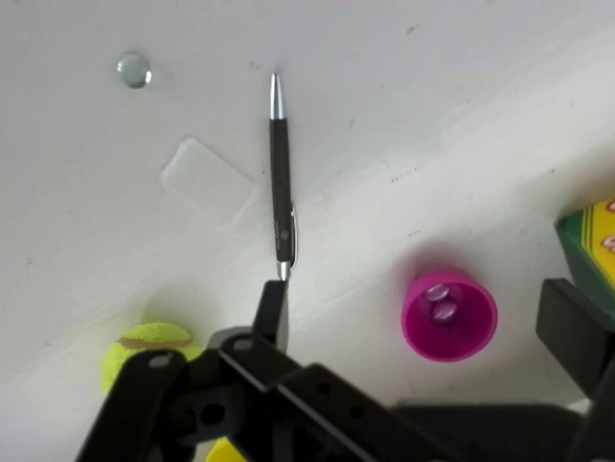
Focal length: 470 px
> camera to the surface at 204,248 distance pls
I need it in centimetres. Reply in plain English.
The surface at 204,248 sits about 32.0 centimeters away.
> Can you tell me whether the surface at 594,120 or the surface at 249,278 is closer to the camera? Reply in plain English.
The nearer one is the surface at 594,120.
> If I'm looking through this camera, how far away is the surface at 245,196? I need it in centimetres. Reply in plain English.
About 30.5 centimeters.
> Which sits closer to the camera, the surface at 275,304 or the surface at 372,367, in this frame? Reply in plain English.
The surface at 275,304 is closer.
